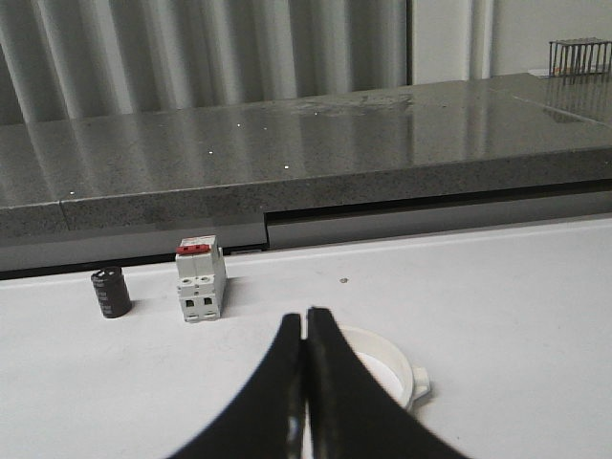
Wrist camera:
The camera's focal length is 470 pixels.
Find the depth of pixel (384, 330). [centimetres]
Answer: That's 43.3 centimetres.
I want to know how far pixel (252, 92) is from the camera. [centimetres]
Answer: About 109.9 centimetres.
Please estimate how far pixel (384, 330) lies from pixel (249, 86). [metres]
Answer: Best guess: 0.797 metres.
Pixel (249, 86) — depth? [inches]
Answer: Pixel (249, 86) sits about 42.9 inches away.
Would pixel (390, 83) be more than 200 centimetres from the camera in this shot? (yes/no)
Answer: No
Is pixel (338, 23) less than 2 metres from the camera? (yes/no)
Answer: Yes
